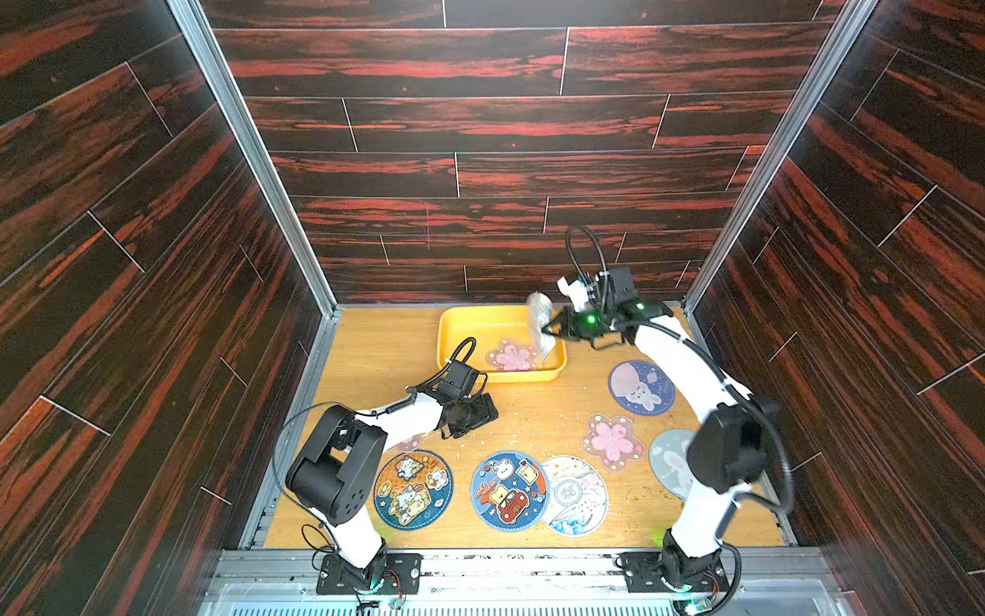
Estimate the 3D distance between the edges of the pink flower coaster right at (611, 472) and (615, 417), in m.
0.14
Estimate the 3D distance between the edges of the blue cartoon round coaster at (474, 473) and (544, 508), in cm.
17.5
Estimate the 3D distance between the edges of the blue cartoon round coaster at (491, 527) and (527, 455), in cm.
17.8
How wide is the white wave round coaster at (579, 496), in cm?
13.5
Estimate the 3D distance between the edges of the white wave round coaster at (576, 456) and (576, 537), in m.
0.17
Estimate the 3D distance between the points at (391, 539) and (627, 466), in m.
0.56
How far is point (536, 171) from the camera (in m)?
0.89
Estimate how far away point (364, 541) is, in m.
0.61
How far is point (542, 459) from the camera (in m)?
0.90
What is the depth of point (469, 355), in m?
0.88
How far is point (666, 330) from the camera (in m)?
0.58
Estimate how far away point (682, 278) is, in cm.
117.8
